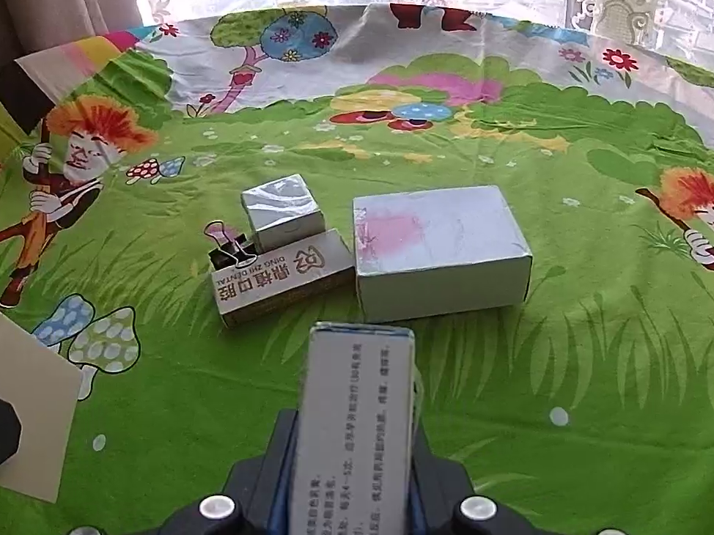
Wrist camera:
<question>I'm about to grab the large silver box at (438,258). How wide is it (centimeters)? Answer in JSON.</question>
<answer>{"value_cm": 8.7}</answer>
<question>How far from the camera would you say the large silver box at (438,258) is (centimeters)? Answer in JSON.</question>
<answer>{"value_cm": 21.6}</answer>
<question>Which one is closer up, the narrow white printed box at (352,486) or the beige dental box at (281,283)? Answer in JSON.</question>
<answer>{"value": "narrow white printed box"}</answer>
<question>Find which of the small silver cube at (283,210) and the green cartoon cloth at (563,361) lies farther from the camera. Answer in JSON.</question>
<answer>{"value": "small silver cube"}</answer>
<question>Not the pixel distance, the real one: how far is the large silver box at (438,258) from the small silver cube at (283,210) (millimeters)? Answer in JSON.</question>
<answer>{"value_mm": 97}</answer>
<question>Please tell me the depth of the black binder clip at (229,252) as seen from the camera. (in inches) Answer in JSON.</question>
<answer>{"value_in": 10.4}</answer>
